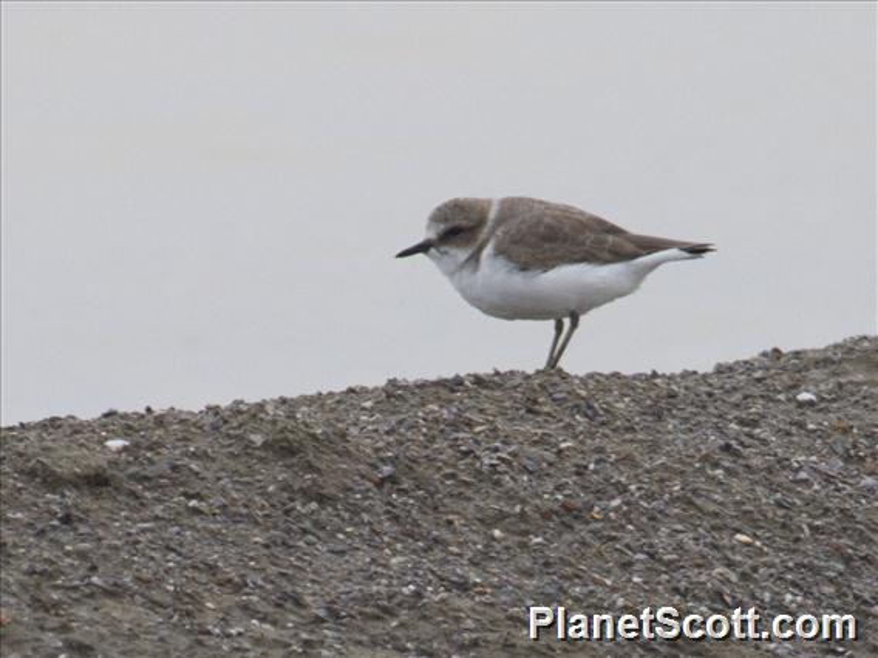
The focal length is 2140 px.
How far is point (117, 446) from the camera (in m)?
10.219
